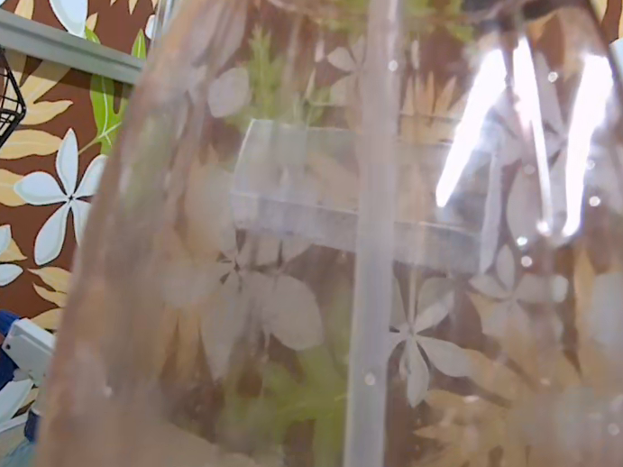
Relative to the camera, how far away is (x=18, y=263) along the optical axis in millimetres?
670

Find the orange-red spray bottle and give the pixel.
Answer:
(359, 281)

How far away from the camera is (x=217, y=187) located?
0.064 metres

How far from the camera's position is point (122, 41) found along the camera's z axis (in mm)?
721

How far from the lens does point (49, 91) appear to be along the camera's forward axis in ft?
2.119

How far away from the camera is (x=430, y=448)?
6.2 centimetres

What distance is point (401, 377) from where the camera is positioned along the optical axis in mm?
62
